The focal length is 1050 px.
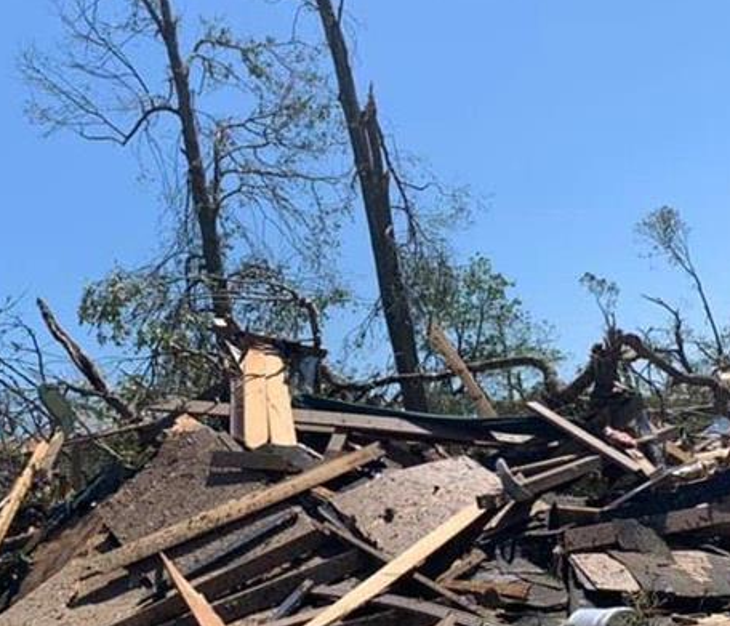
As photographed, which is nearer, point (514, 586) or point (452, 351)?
point (514, 586)

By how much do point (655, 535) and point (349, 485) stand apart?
2703 millimetres

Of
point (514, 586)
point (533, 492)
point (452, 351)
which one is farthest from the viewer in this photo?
point (452, 351)

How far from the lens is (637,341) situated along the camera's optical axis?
10.5m

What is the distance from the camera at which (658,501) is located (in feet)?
28.6

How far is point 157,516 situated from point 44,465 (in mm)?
2363

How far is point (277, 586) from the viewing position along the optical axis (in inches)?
294

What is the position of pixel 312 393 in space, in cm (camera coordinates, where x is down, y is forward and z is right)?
(91, 1177, -59)

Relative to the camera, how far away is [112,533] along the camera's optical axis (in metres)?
8.92

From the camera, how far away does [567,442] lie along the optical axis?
1011cm

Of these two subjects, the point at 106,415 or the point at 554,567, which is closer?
the point at 554,567

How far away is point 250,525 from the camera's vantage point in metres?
8.40

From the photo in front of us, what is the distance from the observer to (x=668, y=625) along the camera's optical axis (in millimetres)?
6687

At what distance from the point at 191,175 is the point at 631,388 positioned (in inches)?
448

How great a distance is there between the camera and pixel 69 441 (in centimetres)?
1106

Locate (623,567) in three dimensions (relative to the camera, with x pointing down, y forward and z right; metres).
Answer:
(1.83, 7.51, 1.85)

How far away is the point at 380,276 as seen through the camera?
18643 millimetres

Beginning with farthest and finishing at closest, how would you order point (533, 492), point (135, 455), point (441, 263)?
1. point (441, 263)
2. point (135, 455)
3. point (533, 492)

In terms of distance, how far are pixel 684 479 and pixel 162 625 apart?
4733mm

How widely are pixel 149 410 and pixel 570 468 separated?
185 inches

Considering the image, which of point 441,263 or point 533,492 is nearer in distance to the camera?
point 533,492

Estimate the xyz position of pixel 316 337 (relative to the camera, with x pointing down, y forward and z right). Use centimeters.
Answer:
(28, 1222, -57)

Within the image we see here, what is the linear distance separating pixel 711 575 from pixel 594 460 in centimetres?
187
